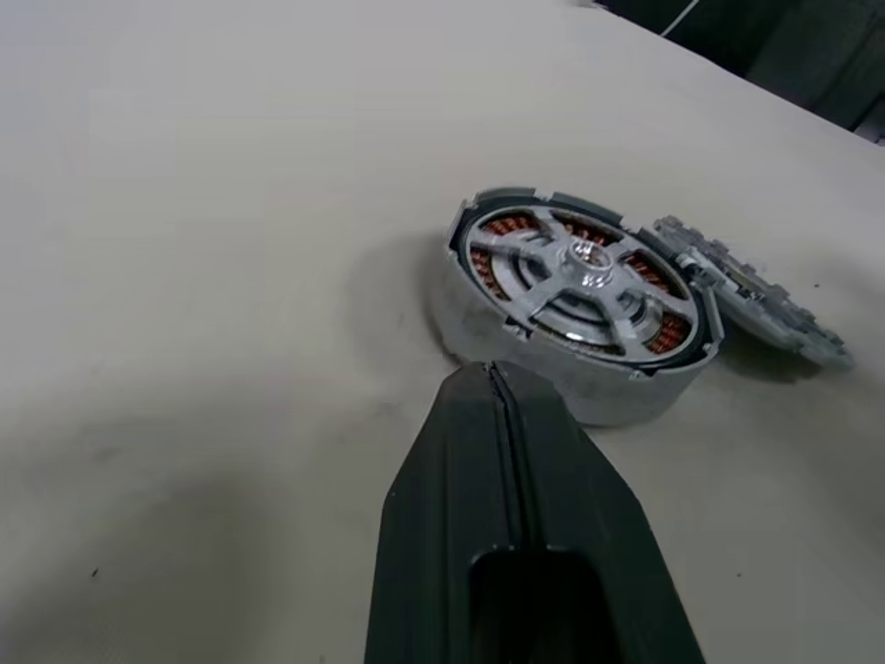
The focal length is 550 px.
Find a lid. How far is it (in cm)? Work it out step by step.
Position in the image: (754, 303)
Edges: (655, 229), (844, 367)
Apparent size = sqrt((844 - 655)^2 + (367 - 229)^2) = 234 px
Actual size: about 8.7 cm
Depth = focal length * actual size / apparent size = 550 * 8.7 / 234 = 20.4 cm
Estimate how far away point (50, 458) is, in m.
0.107
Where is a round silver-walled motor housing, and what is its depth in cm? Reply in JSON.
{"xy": [606, 390], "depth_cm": 14.3}
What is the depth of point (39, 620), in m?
0.089
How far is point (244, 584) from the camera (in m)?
0.099
